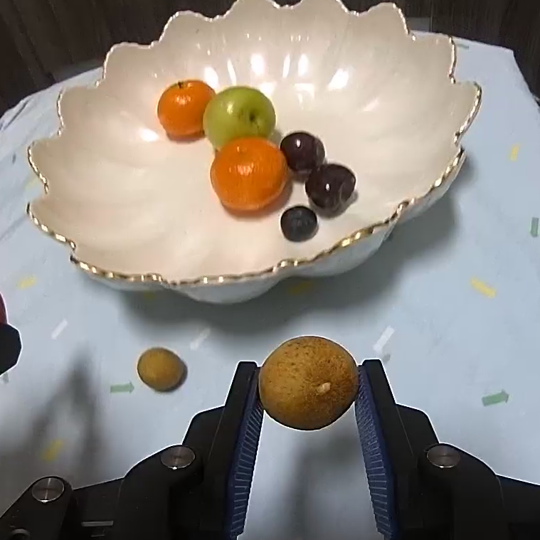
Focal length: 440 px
The horizontal direction the white scalloped bowl @ [129, 198] must move in the image to reach the brown round fruit @ [307, 380] is right.
Vertical direction of the brown round fruit @ [307, 380] from the white scalloped bowl @ [129, 198] in the frame: down
toward the brown round fruit @ [307, 380], the camera-relative depth direction for the white scalloped bowl @ [129, 198]: closer
